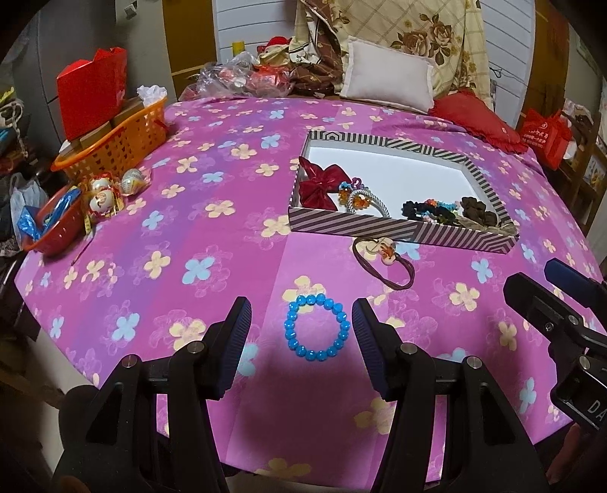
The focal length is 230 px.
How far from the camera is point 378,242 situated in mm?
257

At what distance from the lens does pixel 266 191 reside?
12.96 inches

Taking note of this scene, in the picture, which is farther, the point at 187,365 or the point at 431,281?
the point at 431,281

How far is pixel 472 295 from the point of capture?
214mm

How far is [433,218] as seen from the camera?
274mm

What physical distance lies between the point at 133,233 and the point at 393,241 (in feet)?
1.168

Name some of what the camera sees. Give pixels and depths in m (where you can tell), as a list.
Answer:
- striped box (353, 225): 0.254 m
- blue bead bracelet (317, 327)
- red bowl (56, 235)
- white pillow (386, 79): 0.733 m
- red bow (320, 186): 0.297 m
- red paper bag (91, 91)

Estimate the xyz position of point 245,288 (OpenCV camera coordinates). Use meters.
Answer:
(-0.055, 0.040, 0.229)

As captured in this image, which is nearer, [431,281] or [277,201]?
[431,281]

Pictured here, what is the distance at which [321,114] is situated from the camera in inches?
21.86

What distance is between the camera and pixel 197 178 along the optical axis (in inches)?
14.25

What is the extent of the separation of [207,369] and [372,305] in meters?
0.178

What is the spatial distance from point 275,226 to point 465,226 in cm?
24.8

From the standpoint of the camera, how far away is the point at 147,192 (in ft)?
1.140

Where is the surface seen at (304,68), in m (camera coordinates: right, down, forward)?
(0.019, -0.747, 0.763)

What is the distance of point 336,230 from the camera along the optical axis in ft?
0.872

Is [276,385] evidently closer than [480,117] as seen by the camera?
Yes
